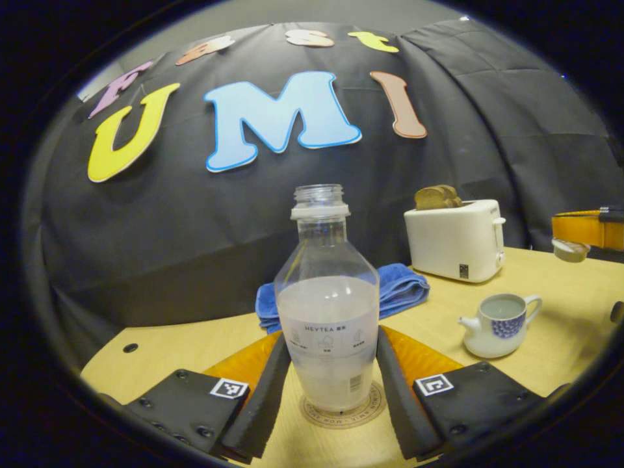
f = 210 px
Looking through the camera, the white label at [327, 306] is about 92 mm away.
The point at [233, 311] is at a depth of 434 mm.
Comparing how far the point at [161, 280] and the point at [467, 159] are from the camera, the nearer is the point at [161, 280].
